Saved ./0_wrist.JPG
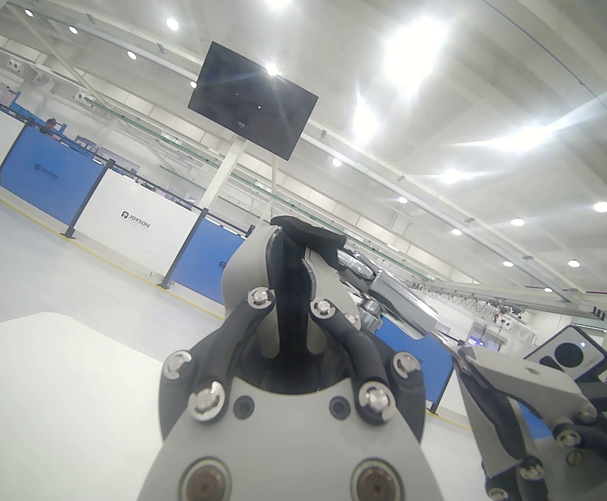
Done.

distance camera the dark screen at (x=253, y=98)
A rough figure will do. 3.3 m
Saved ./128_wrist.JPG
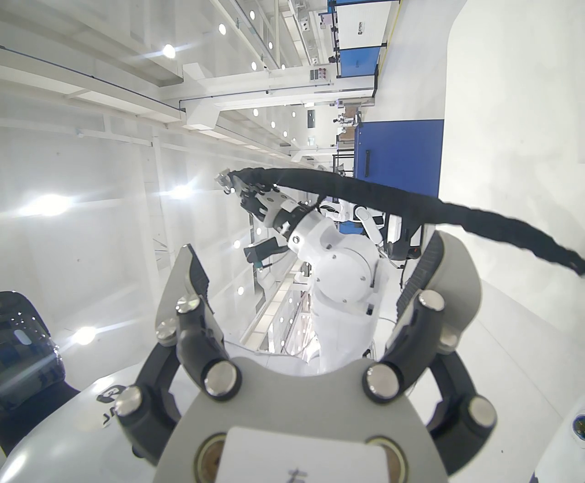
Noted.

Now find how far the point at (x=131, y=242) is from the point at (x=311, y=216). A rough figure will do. 3.7 m
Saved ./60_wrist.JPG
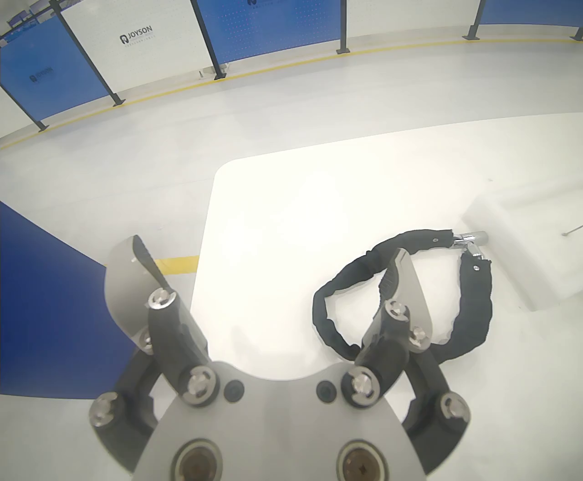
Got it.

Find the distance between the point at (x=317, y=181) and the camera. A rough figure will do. 0.4 m
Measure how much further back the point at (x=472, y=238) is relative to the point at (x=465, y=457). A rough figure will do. 0.1 m
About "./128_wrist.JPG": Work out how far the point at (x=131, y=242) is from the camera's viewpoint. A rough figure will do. 3.1 m
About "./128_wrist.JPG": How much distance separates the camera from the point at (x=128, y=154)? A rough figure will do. 3.1 m
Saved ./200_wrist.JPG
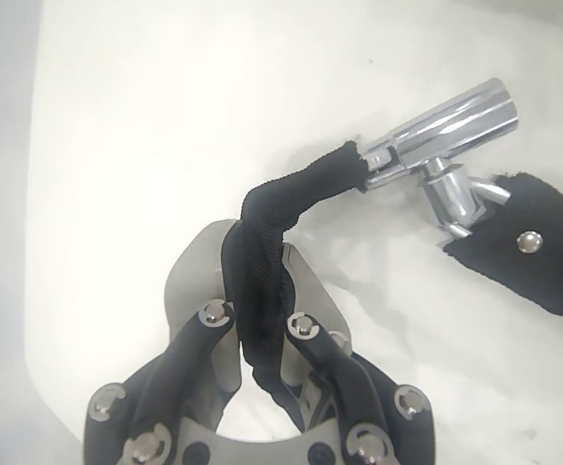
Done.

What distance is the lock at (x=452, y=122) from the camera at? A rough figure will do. 0.1 m
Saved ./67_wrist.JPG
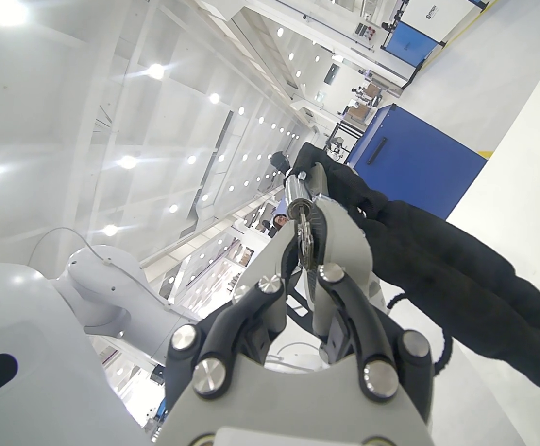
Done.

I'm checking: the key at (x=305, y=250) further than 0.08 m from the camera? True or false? true
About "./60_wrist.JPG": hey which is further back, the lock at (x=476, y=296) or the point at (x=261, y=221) the point at (x=261, y=221)
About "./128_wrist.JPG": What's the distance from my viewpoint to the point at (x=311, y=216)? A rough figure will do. 0.3 m
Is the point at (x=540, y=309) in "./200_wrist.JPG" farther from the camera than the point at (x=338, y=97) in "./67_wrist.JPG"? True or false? false
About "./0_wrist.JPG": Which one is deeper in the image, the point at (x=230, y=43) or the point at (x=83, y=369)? the point at (x=230, y=43)
